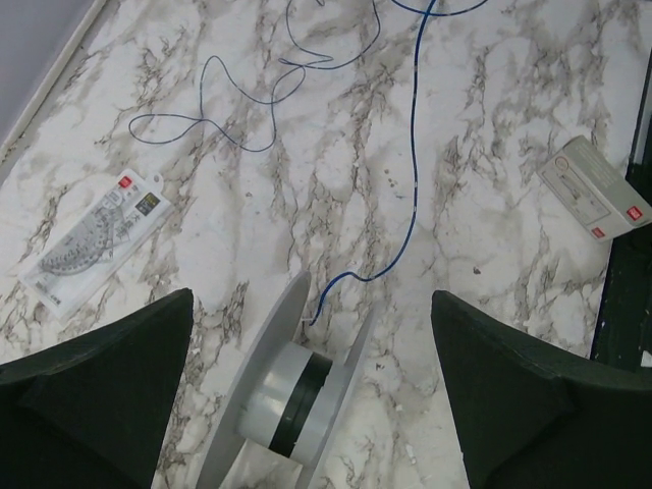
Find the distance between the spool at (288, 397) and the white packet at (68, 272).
Roughly 32.3 cm in a straight line.
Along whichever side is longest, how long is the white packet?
around 18.9 cm
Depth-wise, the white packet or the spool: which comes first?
Looks like the spool.
